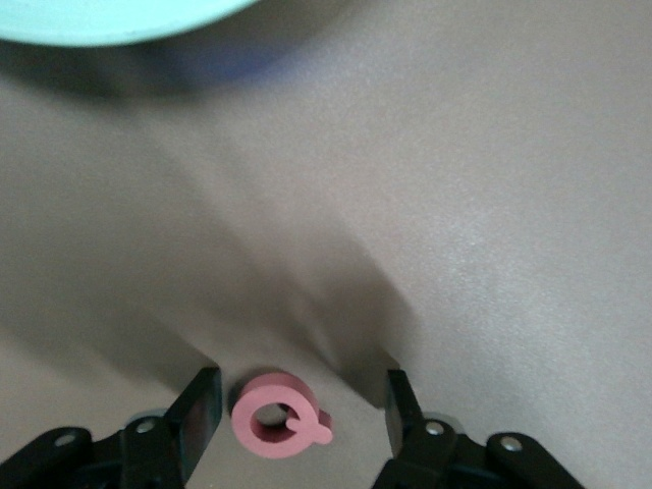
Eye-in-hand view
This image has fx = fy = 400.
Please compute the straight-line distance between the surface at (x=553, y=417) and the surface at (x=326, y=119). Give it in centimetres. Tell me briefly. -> 14.6 cm or so.
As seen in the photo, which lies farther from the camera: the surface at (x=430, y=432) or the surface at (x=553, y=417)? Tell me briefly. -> It's the surface at (x=553, y=417).
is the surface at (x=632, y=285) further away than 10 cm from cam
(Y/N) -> Y
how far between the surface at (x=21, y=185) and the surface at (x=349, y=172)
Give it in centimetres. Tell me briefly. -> Best guess: 10.8 cm.
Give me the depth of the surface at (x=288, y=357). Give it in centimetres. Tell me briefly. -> Around 14.8 cm.
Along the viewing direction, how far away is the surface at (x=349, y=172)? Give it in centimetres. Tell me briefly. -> About 13.1 cm from the camera.
